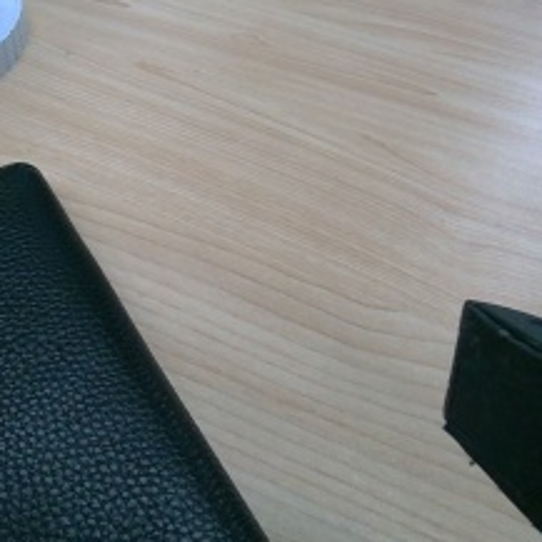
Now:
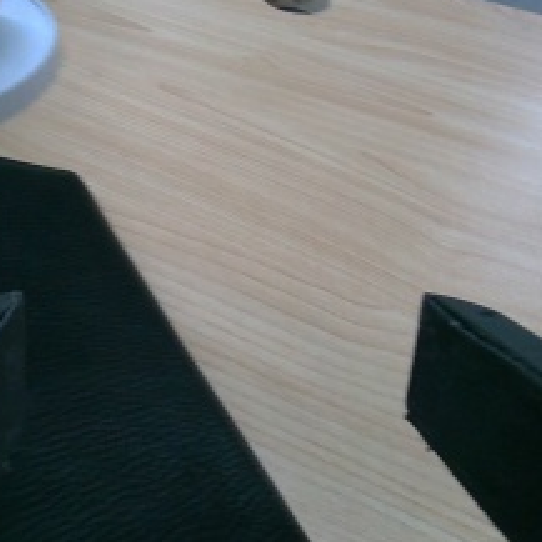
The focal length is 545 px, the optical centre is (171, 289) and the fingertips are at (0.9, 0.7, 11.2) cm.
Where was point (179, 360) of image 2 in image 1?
[152, 375]
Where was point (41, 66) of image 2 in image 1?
[5, 42]
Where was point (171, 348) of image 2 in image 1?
[142, 361]
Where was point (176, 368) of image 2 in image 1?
[148, 384]
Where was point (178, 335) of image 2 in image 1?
[151, 346]
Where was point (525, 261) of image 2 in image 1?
out of view
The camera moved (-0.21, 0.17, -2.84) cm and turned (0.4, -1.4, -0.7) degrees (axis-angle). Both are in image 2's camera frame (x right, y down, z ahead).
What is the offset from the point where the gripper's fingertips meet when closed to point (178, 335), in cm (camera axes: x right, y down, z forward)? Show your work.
Match in image 1: (151, 346)
Lens distortion: small, but the shift is too small to rely on once the turn is undone
Estimated depth ≈ 18.5 cm
Right of the camera = (x - centre x) · depth / focal length = (178 - 171) · 18.5 / 545 = 0.2 cm
Down from the camera = (y - centre y) · depth / focal length = (335 - 289) · 18.5 / 545 = 1.6 cm
From the fingertips = (right, down, depth) - fingertips = (0.2, 1.6, 18.5) - (0.9, 0.7, 11.2) = (-0.7, 0.9, 7.3) cm
If I closed now, would that point be between the fingertips? no
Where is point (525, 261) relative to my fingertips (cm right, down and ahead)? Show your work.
Match in image 1: out of view, so can't triangulate
Estimated depth ≈ 23.2 cm
Right of the camera = (x - centre x) · depth / focal length = (525 - 171) · 23.2 / 545 = 15.1 cm
Down from the camera = (y - centre y) · depth / focal length = (261 - 289) · 23.2 / 545 = -1.2 cm
From the fingertips = (right, down, depth) - fingertips = (15.1, -1.2, 23.2) - (0.9, 0.7, 11.2) = (14.2, -1.9, 12.0) cm
If I closed now, would that point be between the fingertips? no
